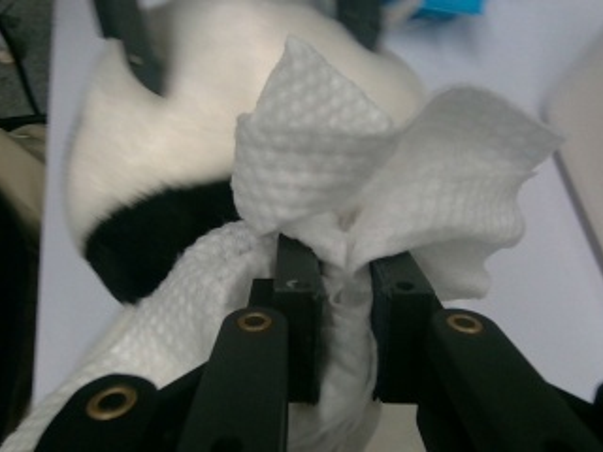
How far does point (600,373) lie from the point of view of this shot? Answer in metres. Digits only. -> 0.216
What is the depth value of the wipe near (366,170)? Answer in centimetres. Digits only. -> 8.9
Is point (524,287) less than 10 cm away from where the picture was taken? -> nope
